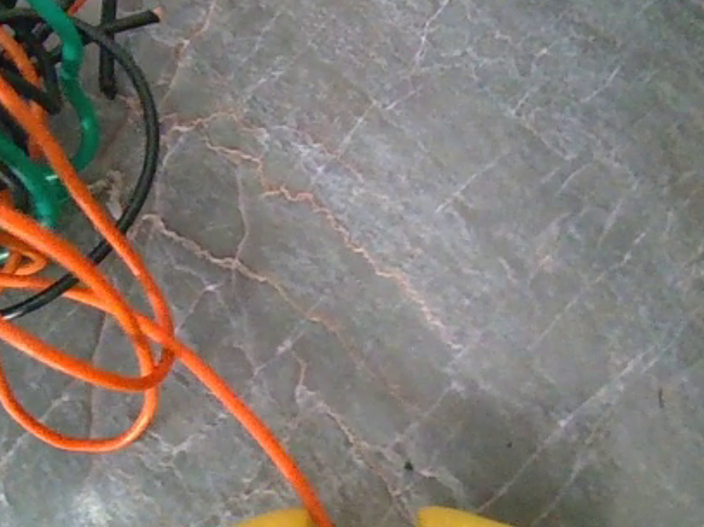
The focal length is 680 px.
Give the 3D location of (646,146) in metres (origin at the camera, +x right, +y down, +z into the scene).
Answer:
(0.045, -0.018, 0.103)

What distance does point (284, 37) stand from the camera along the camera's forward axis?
4.84 inches

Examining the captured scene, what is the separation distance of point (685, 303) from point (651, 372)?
0.037ft

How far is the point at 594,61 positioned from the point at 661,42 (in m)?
0.011

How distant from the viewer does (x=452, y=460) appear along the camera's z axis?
9.6cm

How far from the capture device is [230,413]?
0.105 m

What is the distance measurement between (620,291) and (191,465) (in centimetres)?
7.0

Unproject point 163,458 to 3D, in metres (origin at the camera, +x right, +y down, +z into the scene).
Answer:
(-0.029, 0.031, 0.105)

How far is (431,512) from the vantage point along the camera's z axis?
0.086 metres

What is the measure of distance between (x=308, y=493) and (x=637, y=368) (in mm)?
50

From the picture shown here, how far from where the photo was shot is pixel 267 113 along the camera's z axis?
0.390 feet

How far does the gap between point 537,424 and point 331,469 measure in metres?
0.031

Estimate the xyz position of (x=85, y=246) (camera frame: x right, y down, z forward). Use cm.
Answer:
(-4.7, -0.3, 11.9)

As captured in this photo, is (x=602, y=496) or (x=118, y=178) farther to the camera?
(x=118, y=178)

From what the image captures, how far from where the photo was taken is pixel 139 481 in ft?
0.343

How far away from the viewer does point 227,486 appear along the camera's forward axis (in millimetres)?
101

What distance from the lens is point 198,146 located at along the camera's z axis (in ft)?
0.394

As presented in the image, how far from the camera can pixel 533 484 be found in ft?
0.304

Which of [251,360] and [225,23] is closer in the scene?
[251,360]

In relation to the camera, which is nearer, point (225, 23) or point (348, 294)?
point (348, 294)

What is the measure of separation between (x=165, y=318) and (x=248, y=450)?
24 millimetres
